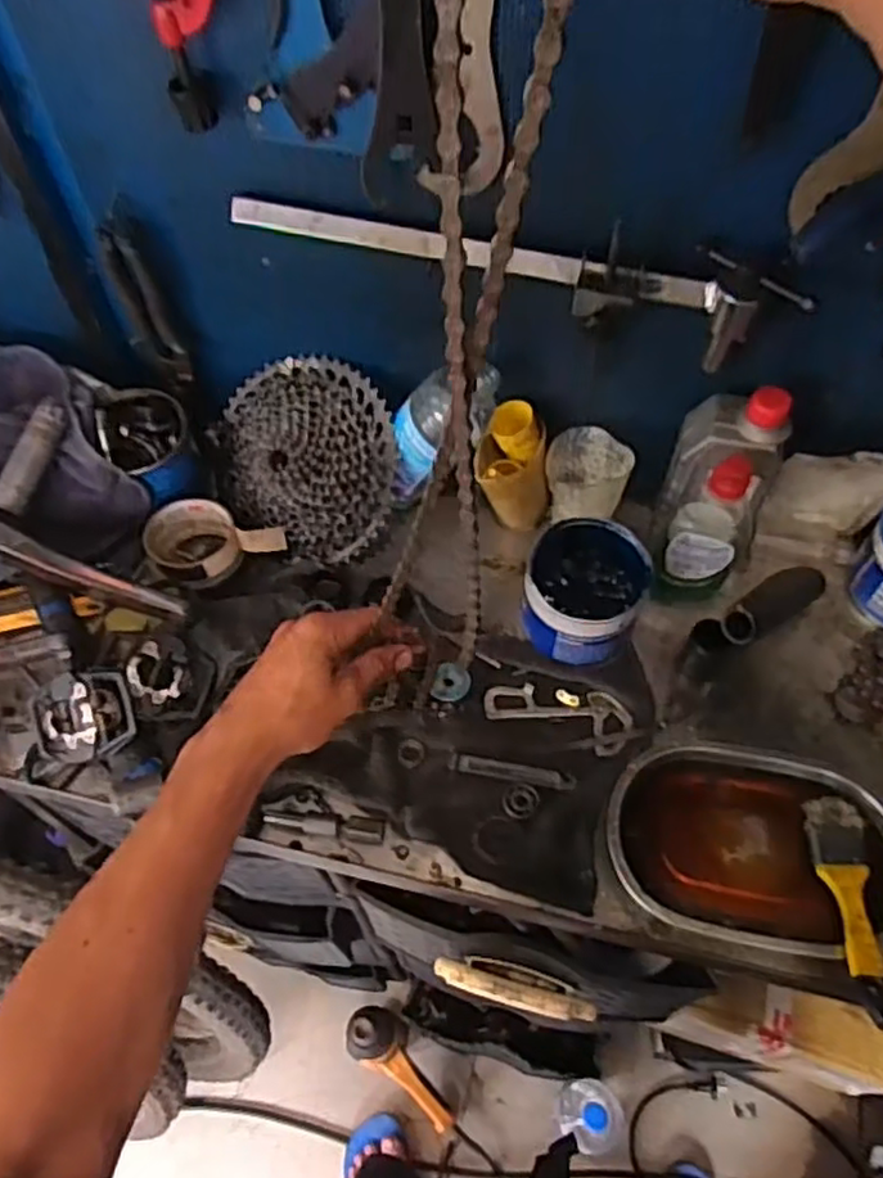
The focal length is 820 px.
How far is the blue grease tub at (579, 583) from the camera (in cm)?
71.7
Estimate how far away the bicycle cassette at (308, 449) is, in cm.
76.2
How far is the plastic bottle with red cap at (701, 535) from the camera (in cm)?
71.0
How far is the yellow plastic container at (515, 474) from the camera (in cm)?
76.8
